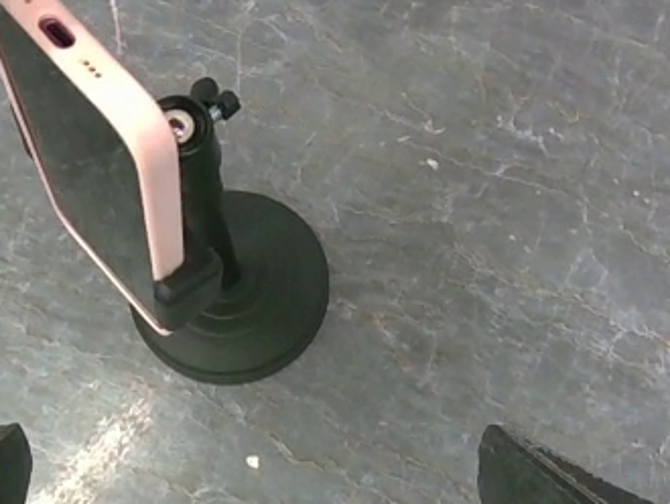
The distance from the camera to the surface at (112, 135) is 7.5 inches.
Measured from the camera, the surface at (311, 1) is 20.8 inches away.
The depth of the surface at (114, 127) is 7.3 inches.
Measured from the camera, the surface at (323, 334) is 17.3 inches away.
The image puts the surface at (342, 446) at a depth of 16.3 inches.
